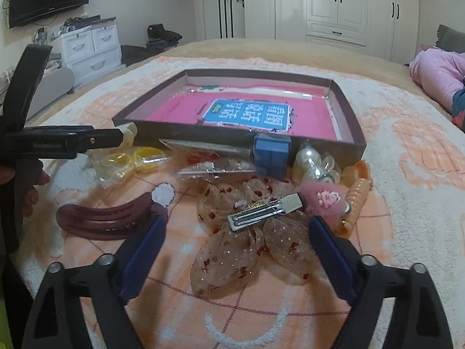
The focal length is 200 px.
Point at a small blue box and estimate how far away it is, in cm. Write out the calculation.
Pixel: (270, 158)
Opposite edges: (252, 152), (287, 158)
Apparent span = sqrt((287 - 252)^2 + (158 - 152)^2) = 36 px
Physical span: about 3.0 cm
Depth = focal length * physical span / apparent span = 200 * 3.0 / 36 = 16.7 cm
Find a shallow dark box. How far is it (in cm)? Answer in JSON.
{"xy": [206, 137], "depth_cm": 20.6}
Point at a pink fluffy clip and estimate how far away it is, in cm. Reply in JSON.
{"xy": [322, 201], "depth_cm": 12.1}
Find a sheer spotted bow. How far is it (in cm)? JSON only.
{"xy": [233, 261], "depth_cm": 10.3}
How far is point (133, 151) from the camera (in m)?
0.201
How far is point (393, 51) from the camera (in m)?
1.720
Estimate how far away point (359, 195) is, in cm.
14.8
